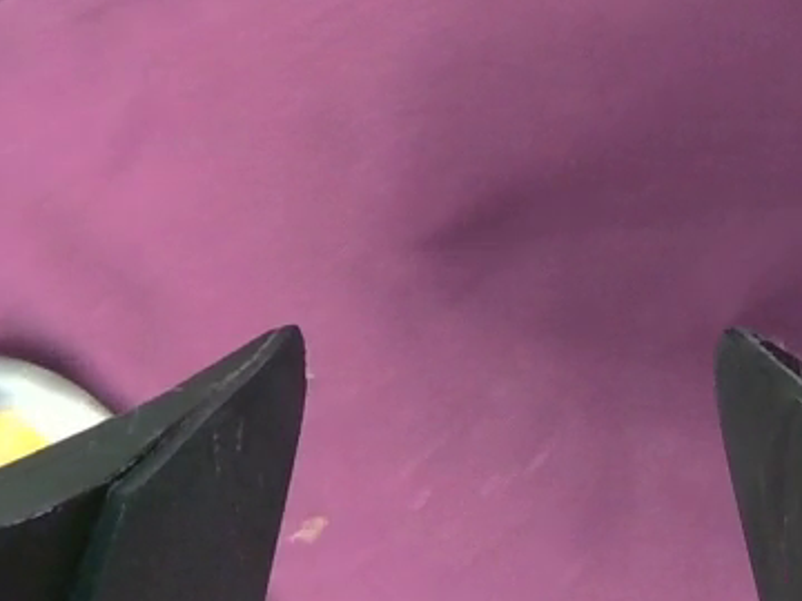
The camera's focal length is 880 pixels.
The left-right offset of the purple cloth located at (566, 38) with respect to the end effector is 0.9 cm right.
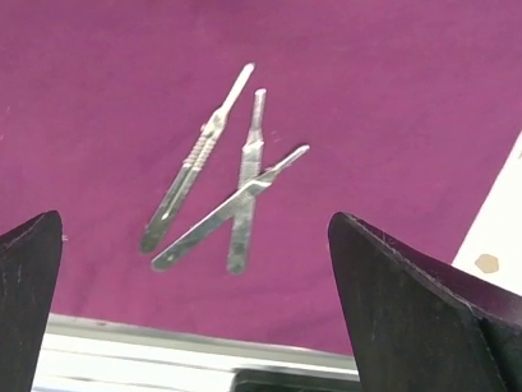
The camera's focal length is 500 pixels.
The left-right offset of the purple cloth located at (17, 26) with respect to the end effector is 8.6 cm left.
